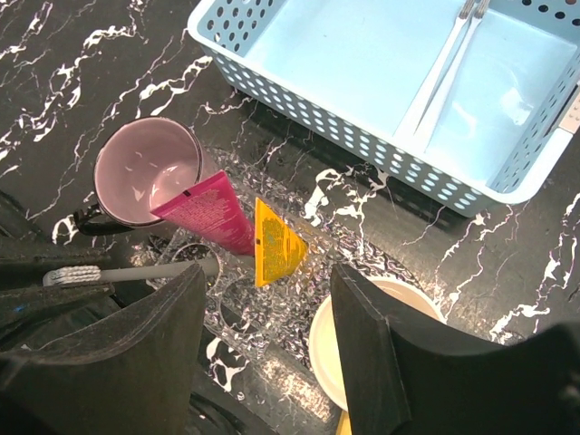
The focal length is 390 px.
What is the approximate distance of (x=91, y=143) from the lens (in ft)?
1.346

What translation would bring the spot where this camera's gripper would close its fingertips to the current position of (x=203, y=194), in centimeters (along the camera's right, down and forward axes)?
(-3.4, -3.2, 6.7)

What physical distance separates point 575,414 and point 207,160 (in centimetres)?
28.9

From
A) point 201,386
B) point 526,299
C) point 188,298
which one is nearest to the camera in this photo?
point 188,298

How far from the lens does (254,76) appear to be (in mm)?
329

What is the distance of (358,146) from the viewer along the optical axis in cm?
33.3

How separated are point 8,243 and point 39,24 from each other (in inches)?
17.06

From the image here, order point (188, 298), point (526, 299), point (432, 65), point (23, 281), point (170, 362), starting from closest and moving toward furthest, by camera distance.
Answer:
1. point (170, 362)
2. point (188, 298)
3. point (23, 281)
4. point (526, 299)
5. point (432, 65)

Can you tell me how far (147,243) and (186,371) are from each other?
0.289 m

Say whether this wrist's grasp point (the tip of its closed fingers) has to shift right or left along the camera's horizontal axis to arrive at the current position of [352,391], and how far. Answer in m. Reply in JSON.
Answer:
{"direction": "right", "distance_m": 0.032}

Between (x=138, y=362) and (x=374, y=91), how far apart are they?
355mm

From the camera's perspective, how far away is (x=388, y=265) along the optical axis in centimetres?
34.0

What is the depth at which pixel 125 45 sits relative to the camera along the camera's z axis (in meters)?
0.434

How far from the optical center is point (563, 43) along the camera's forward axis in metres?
0.364

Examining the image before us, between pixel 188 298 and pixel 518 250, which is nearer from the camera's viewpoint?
pixel 188 298

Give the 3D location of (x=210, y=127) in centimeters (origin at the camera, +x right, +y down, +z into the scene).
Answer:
(-8.0, -9.1, 39.5)

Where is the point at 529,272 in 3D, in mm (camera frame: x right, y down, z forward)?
(194, 45, 324)

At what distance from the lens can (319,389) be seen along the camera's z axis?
12.75 inches

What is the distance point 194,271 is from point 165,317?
0.042 metres

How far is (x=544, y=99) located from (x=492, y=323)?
202 mm

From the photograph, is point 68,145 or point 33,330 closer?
point 33,330

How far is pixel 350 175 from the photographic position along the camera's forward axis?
1.192ft

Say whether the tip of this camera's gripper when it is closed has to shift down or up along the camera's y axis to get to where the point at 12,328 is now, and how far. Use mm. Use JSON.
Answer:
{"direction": "down", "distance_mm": 26}

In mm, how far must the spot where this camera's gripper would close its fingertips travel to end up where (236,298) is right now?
212

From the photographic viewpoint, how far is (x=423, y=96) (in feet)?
1.197

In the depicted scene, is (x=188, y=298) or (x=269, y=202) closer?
(x=188, y=298)

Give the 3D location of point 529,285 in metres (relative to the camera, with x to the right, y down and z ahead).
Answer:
(0.193, 0.055, 0.322)
